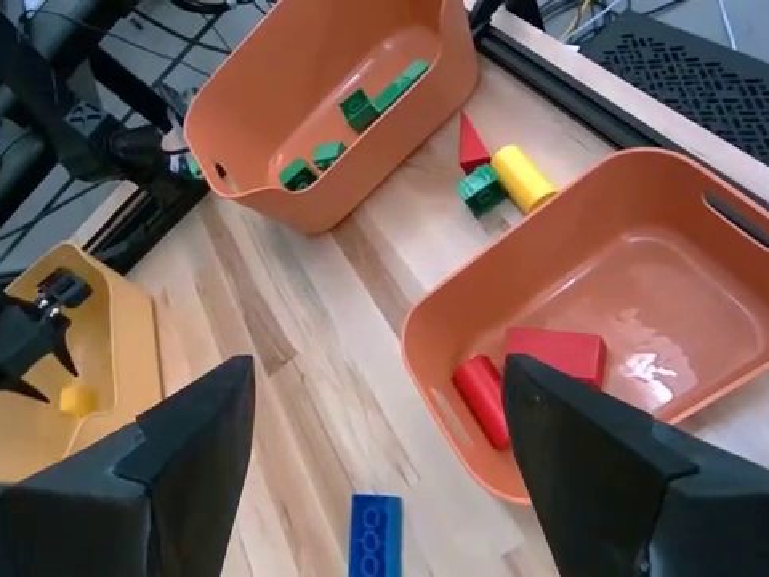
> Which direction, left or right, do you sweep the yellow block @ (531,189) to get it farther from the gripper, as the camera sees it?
Right
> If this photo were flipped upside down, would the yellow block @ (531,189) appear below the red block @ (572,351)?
Yes
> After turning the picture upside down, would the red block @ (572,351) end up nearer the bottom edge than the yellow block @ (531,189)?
No
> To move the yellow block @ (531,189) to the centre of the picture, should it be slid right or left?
Left
